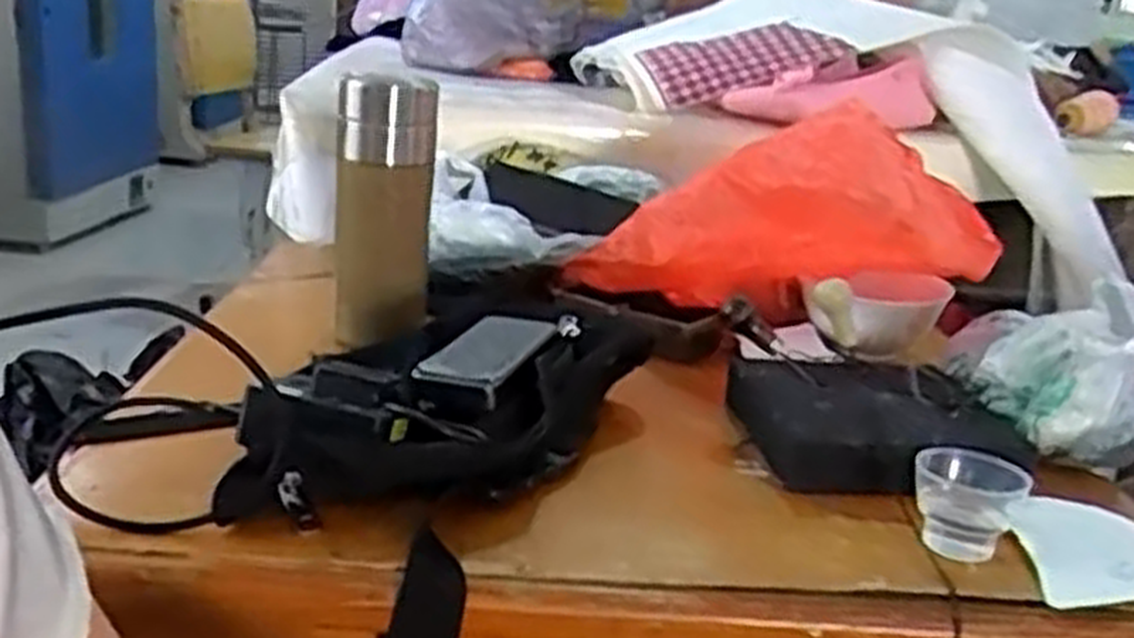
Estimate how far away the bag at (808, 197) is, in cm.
86.5
